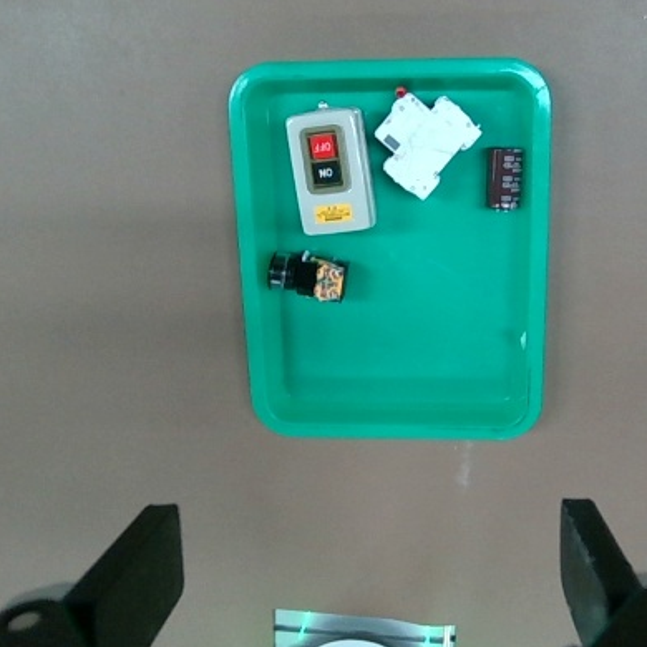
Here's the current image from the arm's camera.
Which way, and how far, should the hand shift sideways to be centered on the green tray near [261, 364] in millimetres? Answer can't see it if you can't see it.

left by 129 mm

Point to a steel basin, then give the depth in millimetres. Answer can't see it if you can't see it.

can't see it

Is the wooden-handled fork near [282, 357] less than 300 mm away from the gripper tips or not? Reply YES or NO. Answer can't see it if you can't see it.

can't see it

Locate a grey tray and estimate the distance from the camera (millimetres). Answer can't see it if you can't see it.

can't see it

